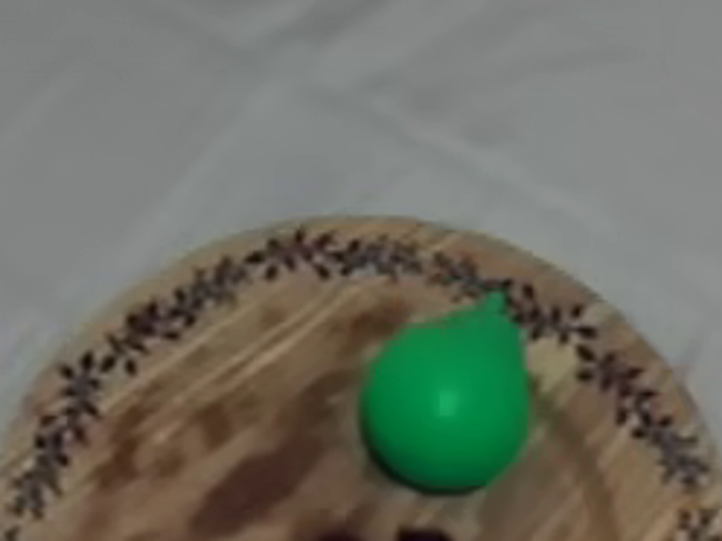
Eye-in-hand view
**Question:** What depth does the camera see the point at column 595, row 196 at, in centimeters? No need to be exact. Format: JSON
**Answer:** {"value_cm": 51}

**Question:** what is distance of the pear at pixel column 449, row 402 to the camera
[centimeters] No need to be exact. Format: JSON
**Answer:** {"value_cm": 41}

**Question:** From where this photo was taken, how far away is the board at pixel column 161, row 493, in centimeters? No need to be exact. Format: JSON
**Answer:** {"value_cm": 45}

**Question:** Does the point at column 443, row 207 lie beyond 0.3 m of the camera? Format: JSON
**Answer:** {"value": true}

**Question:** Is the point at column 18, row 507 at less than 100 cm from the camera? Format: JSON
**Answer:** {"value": true}

